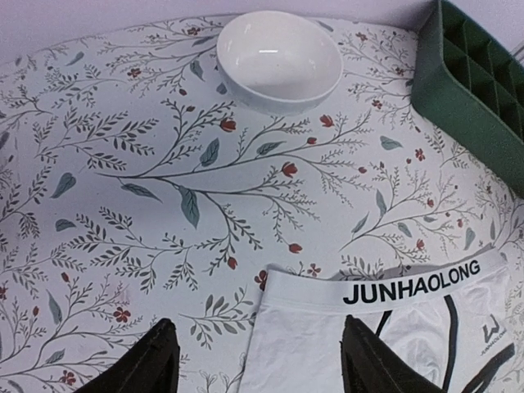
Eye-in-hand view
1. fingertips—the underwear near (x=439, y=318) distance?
About 264 mm.
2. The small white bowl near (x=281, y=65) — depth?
About 272 mm.
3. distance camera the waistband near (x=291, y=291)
About 232 mm.
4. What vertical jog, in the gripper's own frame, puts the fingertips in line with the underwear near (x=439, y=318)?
Down 144 mm.
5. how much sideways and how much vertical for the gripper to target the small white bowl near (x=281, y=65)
Right 21 mm, up 91 mm.
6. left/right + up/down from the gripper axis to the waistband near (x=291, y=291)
Right 27 mm, down 90 mm.
